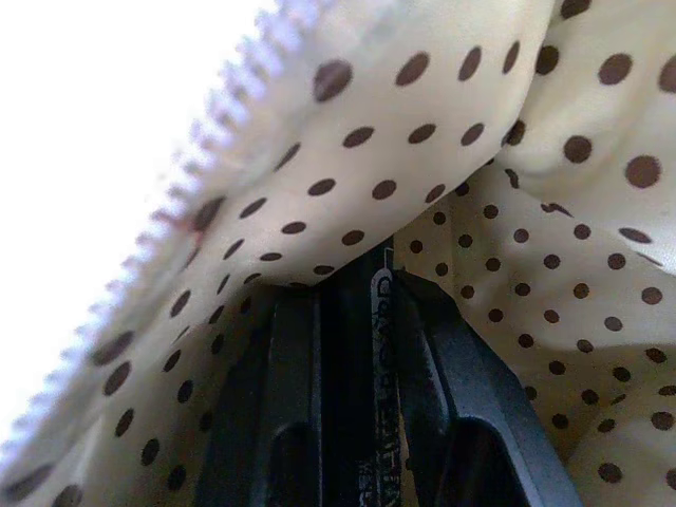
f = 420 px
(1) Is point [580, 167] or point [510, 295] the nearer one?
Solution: point [580, 167]
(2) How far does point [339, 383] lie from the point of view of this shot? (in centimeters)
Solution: 8.4
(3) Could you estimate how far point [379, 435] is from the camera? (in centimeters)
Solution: 8.1
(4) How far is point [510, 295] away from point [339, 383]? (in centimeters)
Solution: 5.1
